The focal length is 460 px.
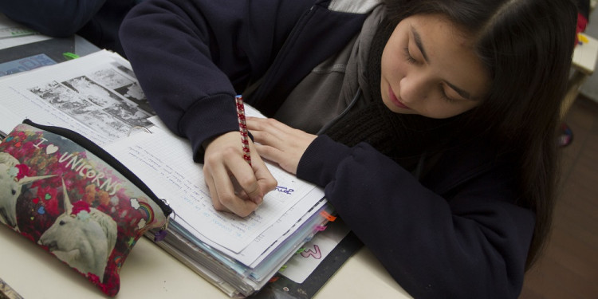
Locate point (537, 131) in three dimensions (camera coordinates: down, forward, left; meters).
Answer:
(-0.03, 0.86, -0.44)

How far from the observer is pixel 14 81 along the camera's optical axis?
878mm

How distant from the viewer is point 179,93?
2.80 ft

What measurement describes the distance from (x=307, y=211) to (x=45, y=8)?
825mm

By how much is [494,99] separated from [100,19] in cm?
108

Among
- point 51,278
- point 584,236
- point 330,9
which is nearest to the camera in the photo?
point 51,278

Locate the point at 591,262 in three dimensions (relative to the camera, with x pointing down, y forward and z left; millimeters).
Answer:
(534, 2186, -1379)

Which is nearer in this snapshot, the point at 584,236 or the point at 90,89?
the point at 90,89

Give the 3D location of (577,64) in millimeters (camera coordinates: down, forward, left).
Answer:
(-445, 2418, -1455)

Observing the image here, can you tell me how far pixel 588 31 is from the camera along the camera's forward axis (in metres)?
3.83

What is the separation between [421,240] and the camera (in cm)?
76

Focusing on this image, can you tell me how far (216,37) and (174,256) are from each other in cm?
51

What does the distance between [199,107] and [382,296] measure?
453 millimetres

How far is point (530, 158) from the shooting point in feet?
2.85

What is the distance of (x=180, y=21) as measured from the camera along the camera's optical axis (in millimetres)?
954

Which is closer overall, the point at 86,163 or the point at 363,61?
the point at 86,163

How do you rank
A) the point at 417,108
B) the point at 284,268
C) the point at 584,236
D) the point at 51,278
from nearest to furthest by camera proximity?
the point at 51,278 < the point at 284,268 < the point at 417,108 < the point at 584,236

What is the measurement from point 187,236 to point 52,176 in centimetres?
20

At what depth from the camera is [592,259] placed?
87.0 inches

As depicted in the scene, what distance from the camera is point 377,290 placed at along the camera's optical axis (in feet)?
2.41

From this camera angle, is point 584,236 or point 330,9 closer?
point 330,9

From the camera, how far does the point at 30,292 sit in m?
0.56

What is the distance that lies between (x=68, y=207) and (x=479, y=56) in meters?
0.64
